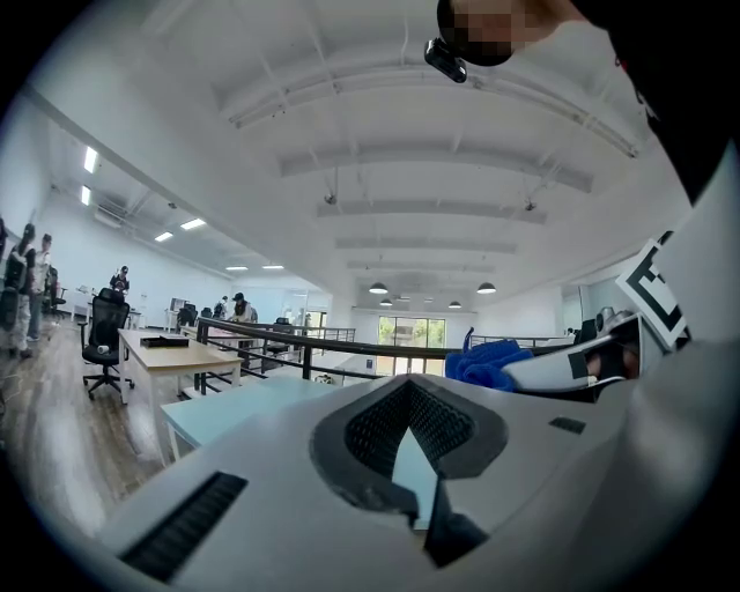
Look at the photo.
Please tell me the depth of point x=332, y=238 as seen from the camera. That's 496 cm.
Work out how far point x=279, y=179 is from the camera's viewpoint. Roughly 253 cm.
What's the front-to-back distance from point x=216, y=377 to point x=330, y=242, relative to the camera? 363 cm more distance.
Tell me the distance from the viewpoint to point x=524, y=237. I'd say 355 cm.
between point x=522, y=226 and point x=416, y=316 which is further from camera Looks like point x=416, y=316.
